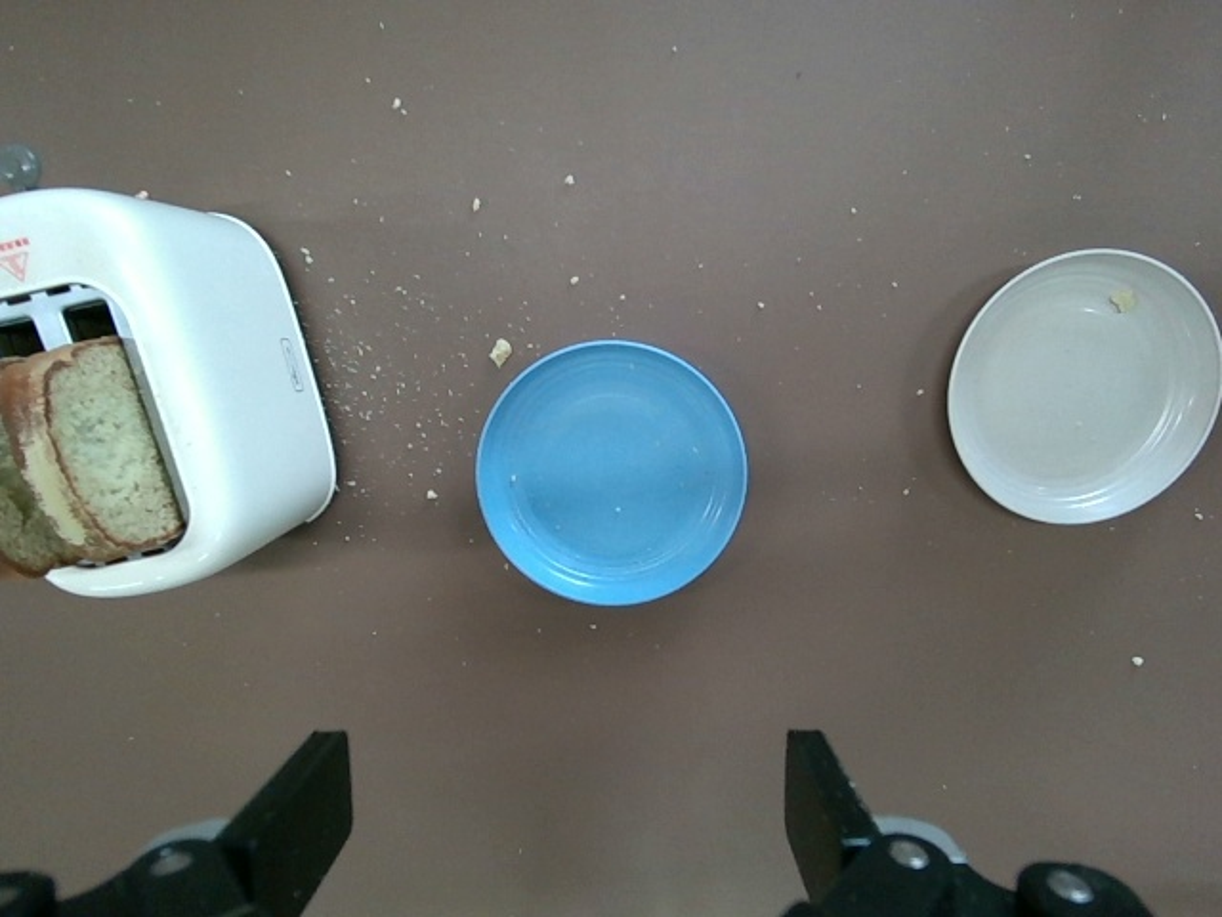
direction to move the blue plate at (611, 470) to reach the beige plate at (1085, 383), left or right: right
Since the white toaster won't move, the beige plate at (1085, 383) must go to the left in the image to meet it.
